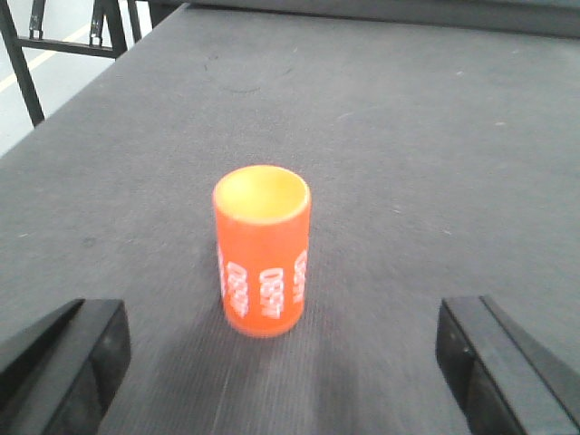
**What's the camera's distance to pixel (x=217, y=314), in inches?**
9.3 inches

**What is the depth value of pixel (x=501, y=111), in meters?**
0.447 meters

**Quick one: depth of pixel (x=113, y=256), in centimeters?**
26.5 centimeters

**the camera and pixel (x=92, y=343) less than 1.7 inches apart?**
No

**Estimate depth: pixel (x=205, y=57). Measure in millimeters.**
511 millimeters

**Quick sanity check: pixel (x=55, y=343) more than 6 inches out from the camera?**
No

